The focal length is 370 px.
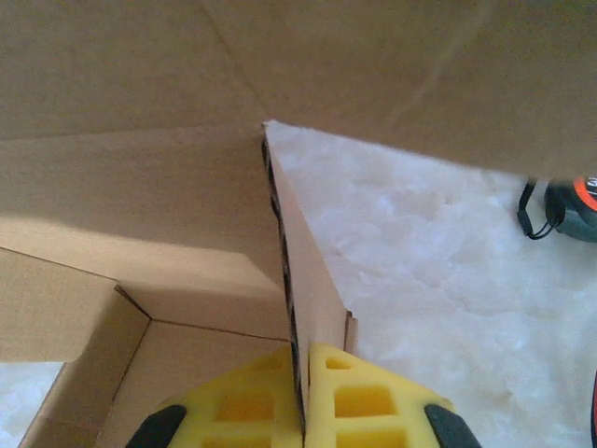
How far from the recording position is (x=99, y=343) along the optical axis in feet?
0.701

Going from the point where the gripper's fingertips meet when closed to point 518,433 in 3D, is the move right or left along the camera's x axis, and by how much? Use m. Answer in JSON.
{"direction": "right", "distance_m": 0.117}

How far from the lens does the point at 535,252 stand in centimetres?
23.6

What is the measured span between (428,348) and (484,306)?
0.044m

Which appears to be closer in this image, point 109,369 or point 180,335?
point 109,369

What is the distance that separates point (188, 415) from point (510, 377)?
0.209 metres

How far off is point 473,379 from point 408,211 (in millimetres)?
116

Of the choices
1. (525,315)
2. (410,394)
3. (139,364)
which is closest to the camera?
(410,394)

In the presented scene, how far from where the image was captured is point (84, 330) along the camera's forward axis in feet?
0.659

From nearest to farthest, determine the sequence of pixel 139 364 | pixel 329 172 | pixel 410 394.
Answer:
1. pixel 410 394
2. pixel 139 364
3. pixel 329 172

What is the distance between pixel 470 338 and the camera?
0.721 ft

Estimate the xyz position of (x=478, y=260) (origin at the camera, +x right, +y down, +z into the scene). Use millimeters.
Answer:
(119, 22, 240)

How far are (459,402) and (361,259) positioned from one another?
4.07 inches

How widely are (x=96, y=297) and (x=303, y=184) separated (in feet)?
0.539

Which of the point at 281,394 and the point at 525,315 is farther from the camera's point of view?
the point at 525,315

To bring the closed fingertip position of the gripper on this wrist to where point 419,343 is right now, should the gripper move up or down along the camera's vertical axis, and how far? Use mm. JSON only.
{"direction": "down", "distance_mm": 35}

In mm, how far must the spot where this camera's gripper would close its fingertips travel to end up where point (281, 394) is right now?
26

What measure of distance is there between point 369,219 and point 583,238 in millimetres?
131

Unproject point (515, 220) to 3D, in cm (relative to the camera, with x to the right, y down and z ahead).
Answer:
(14.8, -0.5, 24.8)

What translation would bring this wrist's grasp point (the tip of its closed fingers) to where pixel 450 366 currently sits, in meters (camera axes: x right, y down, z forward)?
(0.089, 0.046, 0.122)

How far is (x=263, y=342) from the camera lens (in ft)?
0.788

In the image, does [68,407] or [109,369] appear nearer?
[68,407]

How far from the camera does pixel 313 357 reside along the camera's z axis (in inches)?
3.27

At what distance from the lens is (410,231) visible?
0.258 m

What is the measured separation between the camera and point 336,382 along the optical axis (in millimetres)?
72

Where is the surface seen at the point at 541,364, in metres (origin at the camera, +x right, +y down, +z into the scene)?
(0.138, 0.078, 0.207)

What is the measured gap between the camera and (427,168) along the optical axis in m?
0.279
